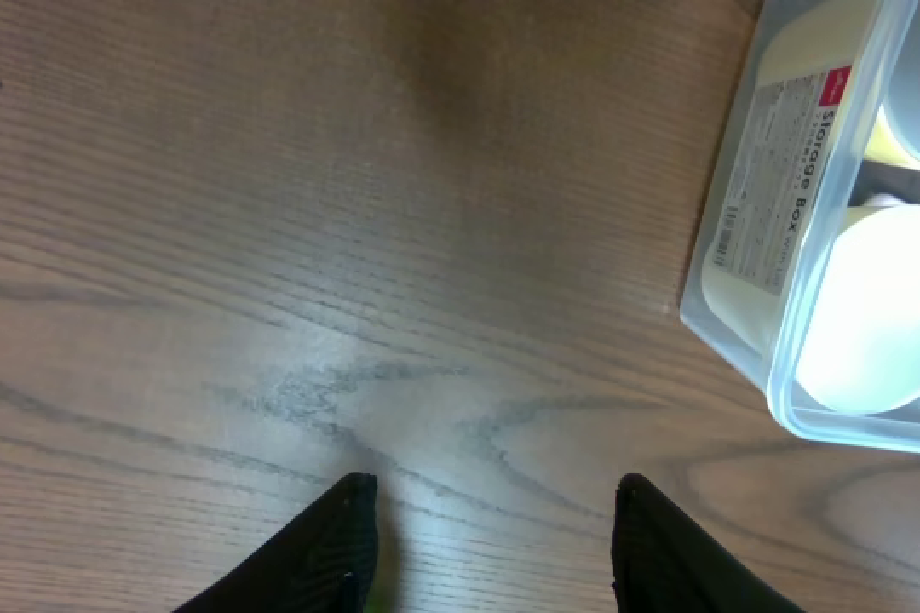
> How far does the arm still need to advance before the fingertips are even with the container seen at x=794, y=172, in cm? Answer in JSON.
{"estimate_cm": 12.7}
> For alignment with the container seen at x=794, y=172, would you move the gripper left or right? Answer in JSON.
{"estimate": "right"}
